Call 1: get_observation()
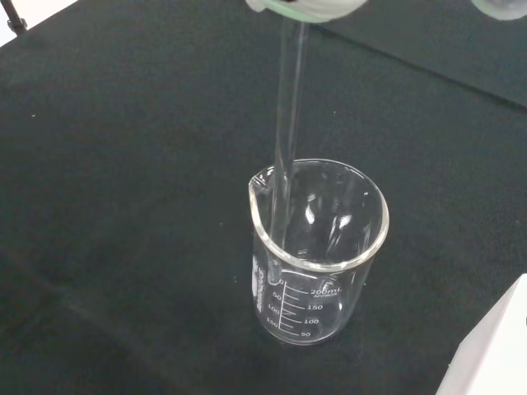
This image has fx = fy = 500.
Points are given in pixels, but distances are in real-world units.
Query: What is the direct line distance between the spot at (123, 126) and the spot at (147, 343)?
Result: The Euclidean distance from the spot at (123, 126) to the spot at (147, 343) measures 190 millimeters.
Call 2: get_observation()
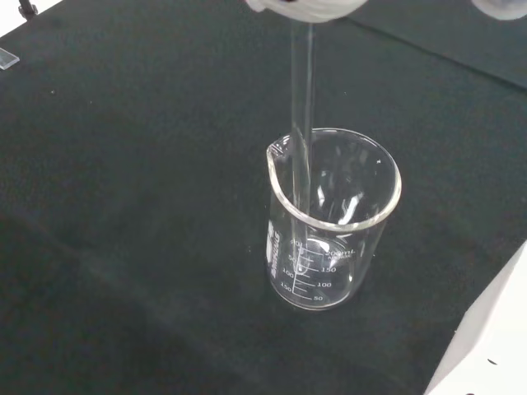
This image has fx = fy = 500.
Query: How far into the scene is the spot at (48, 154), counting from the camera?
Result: The camera's distance to the spot at (48, 154) comes out to 386 millimeters.
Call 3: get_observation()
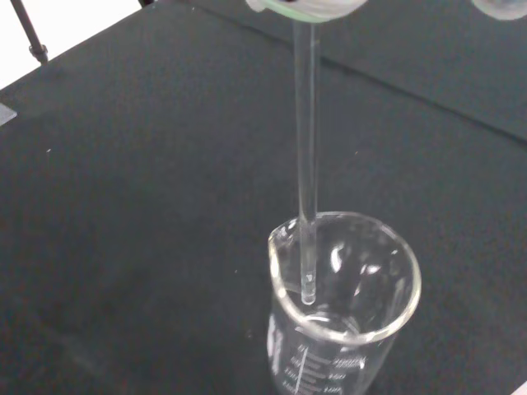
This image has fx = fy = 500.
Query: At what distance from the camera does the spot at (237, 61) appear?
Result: Along the camera's viewing axis, the spot at (237, 61) is 500 millimeters out.
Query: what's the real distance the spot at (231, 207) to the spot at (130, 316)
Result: Measured in 3D, the distance from the spot at (231, 207) to the spot at (130, 316) is 108 millimeters.
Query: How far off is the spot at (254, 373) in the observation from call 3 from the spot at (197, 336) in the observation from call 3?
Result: The spot at (197, 336) in the observation from call 3 and the spot at (254, 373) in the observation from call 3 are 42 millimeters apart.
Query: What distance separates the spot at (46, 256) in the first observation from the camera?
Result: The camera's distance to the spot at (46, 256) in the first observation comes out to 336 millimeters.
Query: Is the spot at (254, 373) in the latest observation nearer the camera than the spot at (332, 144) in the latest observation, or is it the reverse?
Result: Of the spot at (254, 373) in the latest observation and the spot at (332, 144) in the latest observation, the shallower in depth is the spot at (254, 373) in the latest observation.
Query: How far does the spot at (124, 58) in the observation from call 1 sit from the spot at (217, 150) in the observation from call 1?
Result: distance from the spot at (217, 150) in the observation from call 1 to the spot at (124, 58) in the observation from call 1 is roughly 147 millimeters
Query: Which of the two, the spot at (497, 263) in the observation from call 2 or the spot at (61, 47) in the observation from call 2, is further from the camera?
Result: Looking at the spot at (497, 263) in the observation from call 2 and the spot at (61, 47) in the observation from call 2, the one further back is the spot at (61, 47) in the observation from call 2.
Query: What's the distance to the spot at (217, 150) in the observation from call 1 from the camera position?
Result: The spot at (217, 150) in the observation from call 1 sits 401 millimeters from the camera.
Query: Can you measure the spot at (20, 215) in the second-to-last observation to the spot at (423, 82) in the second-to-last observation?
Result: Taking depth into account, the spot at (20, 215) in the second-to-last observation and the spot at (423, 82) in the second-to-last observation are 350 millimeters apart.
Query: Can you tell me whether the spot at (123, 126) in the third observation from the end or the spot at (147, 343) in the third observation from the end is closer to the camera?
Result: The spot at (123, 126) in the third observation from the end and the spot at (147, 343) in the third observation from the end differ in depth, and the closer of them is the spot at (147, 343) in the third observation from the end.
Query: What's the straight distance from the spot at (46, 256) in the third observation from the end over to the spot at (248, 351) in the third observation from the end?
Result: The spot at (46, 256) in the third observation from the end and the spot at (248, 351) in the third observation from the end sit about 149 millimeters from each other.
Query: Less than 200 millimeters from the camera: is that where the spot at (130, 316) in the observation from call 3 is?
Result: No.
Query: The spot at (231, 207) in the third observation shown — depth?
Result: The depth of the spot at (231, 207) in the third observation shown is 377 millimeters.
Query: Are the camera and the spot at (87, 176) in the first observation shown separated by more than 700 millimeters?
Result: No.
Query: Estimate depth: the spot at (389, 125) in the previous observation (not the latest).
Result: The spot at (389, 125) in the previous observation (not the latest) has a depth from the camera of 422 millimeters.
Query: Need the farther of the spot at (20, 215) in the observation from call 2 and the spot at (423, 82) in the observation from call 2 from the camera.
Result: Of the two, the spot at (20, 215) in the observation from call 2 and the spot at (423, 82) in the observation from call 2, the farther is the spot at (423, 82) in the observation from call 2.
